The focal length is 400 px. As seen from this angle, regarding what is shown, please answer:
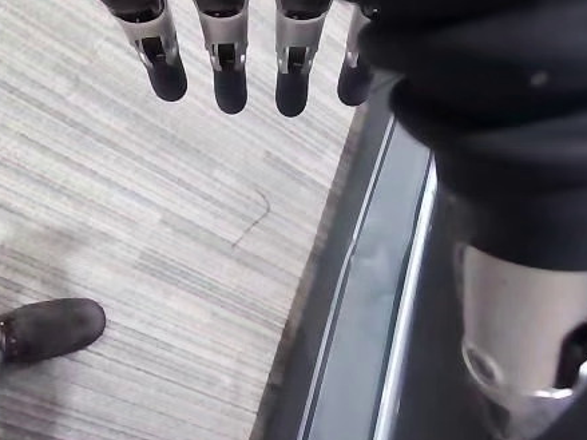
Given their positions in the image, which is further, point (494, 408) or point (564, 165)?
point (494, 408)

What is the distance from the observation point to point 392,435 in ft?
1.80

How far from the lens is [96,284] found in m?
0.54

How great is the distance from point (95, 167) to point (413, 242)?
19.19 inches

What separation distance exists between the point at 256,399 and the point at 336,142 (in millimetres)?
473

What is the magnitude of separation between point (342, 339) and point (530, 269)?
1.668 feet

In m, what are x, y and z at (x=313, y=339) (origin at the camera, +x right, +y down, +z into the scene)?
(0.028, 0.166, 0.579)

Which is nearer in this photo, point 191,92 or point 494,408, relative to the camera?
point 494,408

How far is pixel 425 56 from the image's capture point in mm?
63

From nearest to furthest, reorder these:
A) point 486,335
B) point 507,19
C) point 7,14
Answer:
point 507,19
point 486,335
point 7,14

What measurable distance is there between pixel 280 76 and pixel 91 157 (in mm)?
489

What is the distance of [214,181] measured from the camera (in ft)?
2.13

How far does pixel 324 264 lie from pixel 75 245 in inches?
14.69

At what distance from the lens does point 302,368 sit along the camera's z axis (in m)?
0.57

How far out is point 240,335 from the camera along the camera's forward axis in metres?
0.62

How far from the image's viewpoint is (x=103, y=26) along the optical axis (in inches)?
24.24

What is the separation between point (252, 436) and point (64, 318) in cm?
30.9

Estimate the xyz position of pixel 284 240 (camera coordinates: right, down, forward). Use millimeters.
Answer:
(-15, 34, 689)

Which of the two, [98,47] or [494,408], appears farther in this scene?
[98,47]

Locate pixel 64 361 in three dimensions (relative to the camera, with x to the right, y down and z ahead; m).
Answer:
(-0.286, 0.177, 0.507)

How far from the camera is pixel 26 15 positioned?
56.5cm

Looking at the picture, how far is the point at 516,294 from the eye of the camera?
3.20 inches

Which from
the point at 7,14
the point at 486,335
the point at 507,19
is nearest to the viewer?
the point at 507,19
